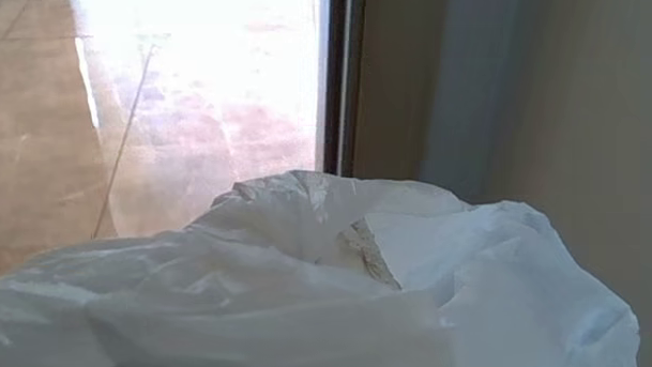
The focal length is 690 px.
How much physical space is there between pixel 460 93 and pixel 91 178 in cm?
81.2

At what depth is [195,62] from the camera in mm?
1650

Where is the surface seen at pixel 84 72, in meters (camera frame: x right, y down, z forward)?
(-0.582, -0.267, 1.611)

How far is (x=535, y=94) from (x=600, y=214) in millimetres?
147

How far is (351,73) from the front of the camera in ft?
2.266

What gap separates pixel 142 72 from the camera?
63.62 inches

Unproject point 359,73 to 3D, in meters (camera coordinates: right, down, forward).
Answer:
(0.028, -0.105, 0.686)

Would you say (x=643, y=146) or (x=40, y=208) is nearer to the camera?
(x=643, y=146)

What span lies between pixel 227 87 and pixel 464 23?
0.969m

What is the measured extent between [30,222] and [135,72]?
562 millimetres

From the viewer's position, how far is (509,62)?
2.196 feet

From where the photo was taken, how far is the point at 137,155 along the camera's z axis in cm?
133.9

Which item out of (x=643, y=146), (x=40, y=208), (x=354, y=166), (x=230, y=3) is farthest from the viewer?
(x=230, y=3)

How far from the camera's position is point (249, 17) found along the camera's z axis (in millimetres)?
1867

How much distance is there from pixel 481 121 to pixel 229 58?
1.054 m

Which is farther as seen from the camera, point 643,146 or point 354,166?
point 354,166

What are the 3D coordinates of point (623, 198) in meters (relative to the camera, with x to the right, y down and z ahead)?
(0.185, 0.011, 0.466)

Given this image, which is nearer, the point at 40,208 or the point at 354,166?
the point at 354,166

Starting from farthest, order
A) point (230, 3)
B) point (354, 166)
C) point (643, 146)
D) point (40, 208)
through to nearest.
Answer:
point (230, 3) → point (40, 208) → point (354, 166) → point (643, 146)

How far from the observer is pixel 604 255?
490 mm

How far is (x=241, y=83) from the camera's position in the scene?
1.576 m

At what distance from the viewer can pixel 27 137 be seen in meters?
1.379

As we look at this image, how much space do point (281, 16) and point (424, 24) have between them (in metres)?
1.263
